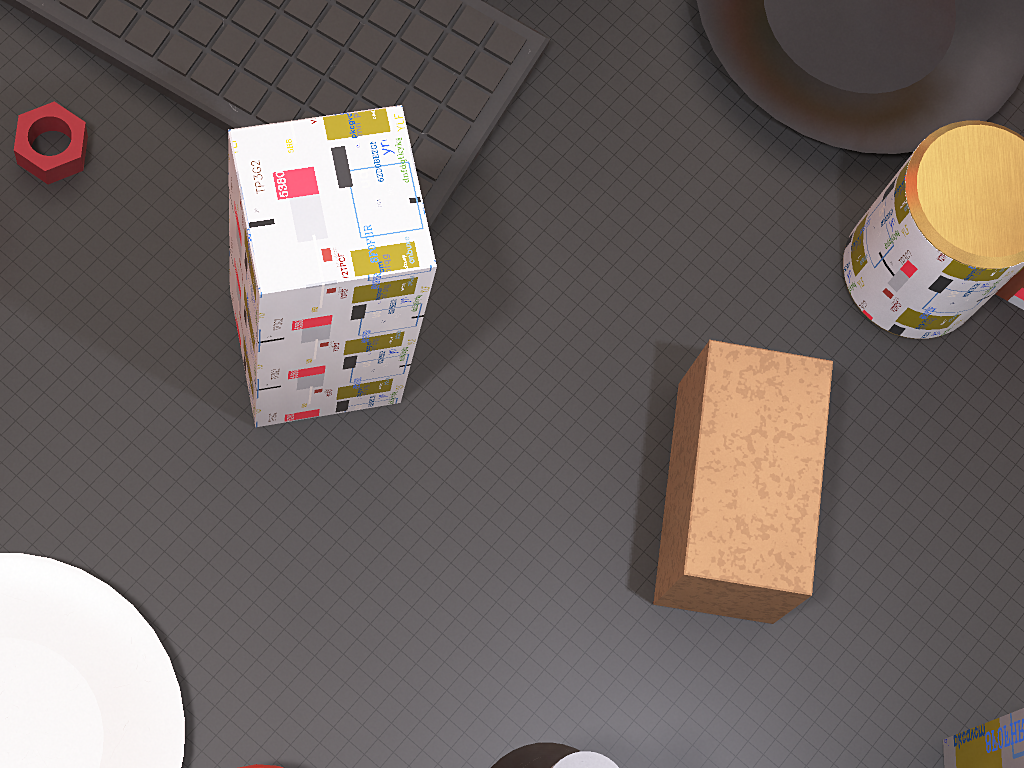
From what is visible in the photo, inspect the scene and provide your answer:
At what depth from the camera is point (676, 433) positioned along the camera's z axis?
38.65 inches

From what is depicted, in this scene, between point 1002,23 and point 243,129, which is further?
point 1002,23

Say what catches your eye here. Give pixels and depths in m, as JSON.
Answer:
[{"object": "box", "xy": [327, 262], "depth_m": 0.795}, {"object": "can", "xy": [941, 232], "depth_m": 0.922}]

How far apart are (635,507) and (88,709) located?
0.900 feet

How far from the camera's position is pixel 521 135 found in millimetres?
1030

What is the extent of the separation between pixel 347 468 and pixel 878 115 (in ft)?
1.095

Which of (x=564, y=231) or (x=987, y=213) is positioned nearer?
(x=987, y=213)

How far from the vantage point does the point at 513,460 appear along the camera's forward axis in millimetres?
978

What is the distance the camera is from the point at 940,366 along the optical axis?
3.353 feet

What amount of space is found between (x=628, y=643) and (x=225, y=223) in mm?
284

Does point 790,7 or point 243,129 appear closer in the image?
point 243,129

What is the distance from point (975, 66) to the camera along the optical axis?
3.491ft

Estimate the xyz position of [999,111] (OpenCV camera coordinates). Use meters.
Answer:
(0.258, -0.144, 1.070)

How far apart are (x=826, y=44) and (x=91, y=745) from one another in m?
0.517

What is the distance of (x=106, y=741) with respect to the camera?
2.984ft

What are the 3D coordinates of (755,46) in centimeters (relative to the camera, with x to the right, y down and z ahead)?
(12.7, -17.6, 105.1)

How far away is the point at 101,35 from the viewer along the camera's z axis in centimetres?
100.1

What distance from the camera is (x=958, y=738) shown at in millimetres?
943
